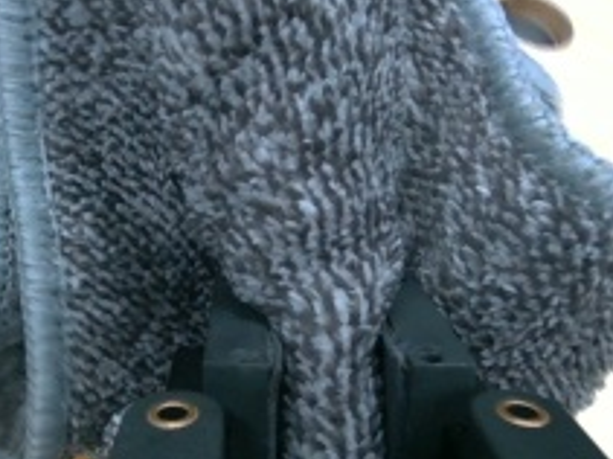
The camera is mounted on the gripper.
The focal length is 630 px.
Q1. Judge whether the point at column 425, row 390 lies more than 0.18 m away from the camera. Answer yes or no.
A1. No.

